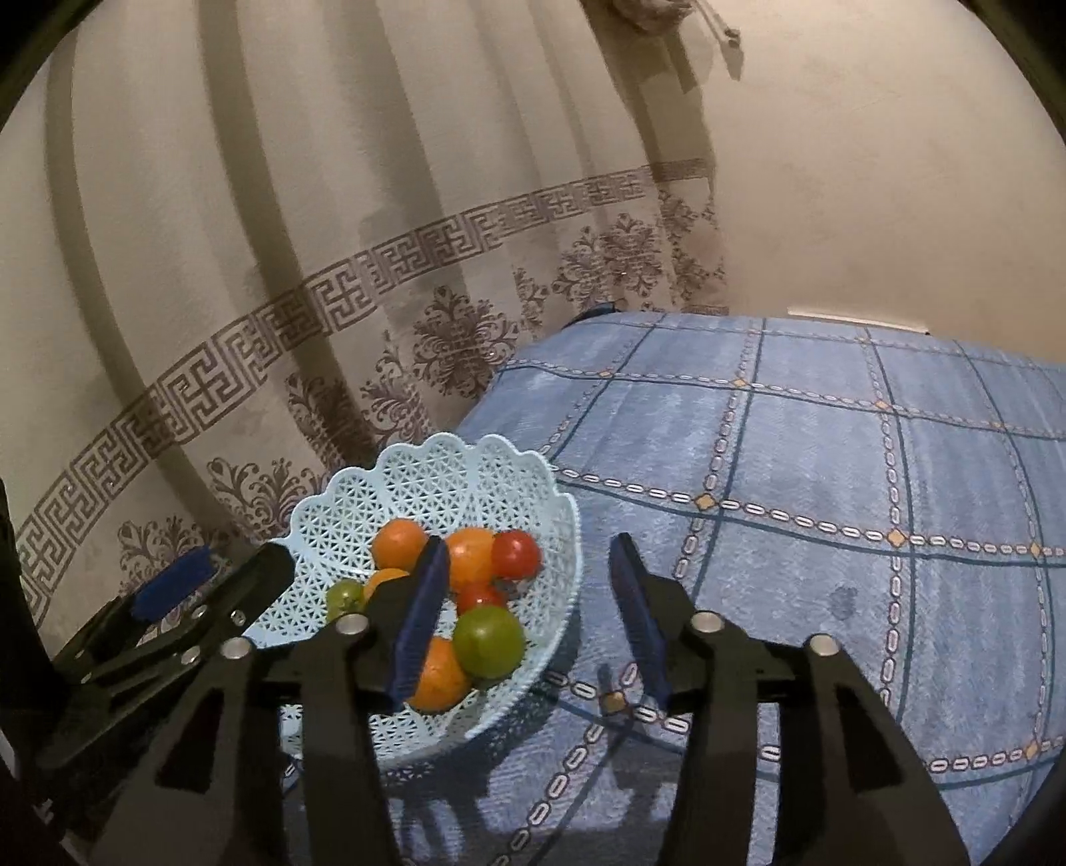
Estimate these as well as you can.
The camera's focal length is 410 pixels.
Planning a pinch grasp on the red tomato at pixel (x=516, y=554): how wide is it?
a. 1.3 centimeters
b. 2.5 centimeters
b
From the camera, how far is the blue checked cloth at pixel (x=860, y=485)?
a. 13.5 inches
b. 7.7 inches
b
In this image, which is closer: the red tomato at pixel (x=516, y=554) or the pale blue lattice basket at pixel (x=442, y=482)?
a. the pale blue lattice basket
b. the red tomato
b
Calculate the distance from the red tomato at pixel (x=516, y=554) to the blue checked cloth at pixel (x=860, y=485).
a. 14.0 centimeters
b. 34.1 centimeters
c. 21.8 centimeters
c
